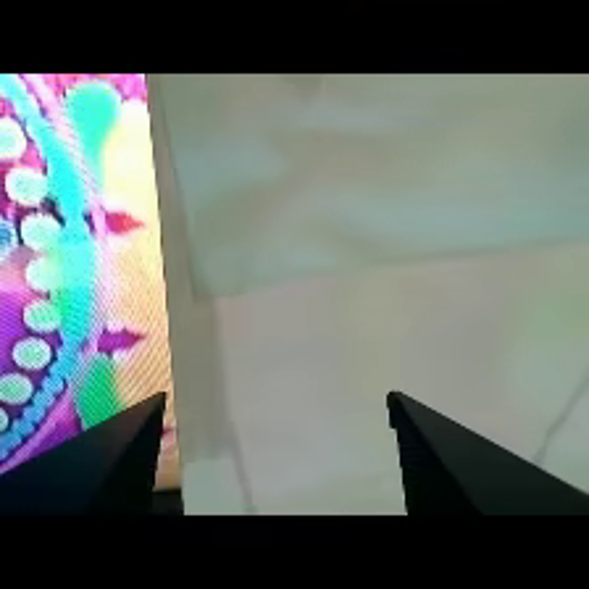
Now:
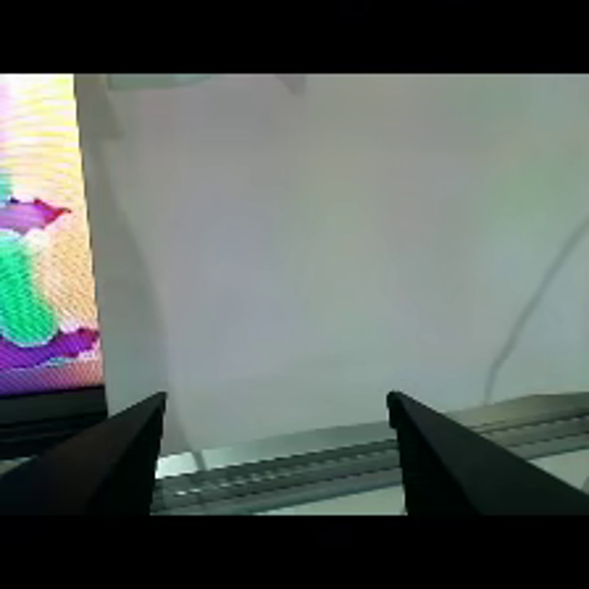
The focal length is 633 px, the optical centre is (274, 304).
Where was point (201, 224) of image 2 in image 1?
[267, 371]
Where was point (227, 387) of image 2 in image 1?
[288, 498]
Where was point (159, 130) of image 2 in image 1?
[233, 300]
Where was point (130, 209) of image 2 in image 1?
[208, 361]
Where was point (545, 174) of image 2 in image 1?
[577, 312]
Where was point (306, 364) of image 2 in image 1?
[358, 477]
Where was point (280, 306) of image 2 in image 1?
[335, 431]
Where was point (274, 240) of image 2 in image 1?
[331, 380]
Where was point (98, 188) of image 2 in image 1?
[182, 347]
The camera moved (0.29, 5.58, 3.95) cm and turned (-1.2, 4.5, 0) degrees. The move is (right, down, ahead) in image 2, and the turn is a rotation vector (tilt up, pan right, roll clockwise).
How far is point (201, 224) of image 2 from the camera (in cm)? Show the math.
In image 1: (267, 371)
Lens distortion: small
With the camera's turn undone = (267, 371) rotated by (1.2, -4.5, 0) degrees = (217, 358)
Shift in y = 358 − 224 = 134 px
Pixels from centre = 358 − 304 = 54 px
Depth = (focal length × move down − pixels from centre × move ahead) ÷ shift = (633 × 5.58 − 54 × 3.95) ÷ 134 = (3532.14 − 213.3) ÷ 134 = 3318.84 ÷ 134 = 24.8 cm
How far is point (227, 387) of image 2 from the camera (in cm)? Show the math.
In image 1: (288, 498)
Lens distortion: small
With the camera's turn undone = (288, 498) rotated by (1.2, -4.5, 0) degrees = (238, 484)
Shift in y = 484 − 387 = 97 px
Pixels from centre = 484 − 304 = 180 px
Depth = (focal length × move down − pixels from centre × move ahead) ÷ shift = (633 × 5.58 − 180 × 3.95) ÷ 97 = (3532.14 − 711) ÷ 97 = 2821.14 ÷ 97 = 29.1 cm
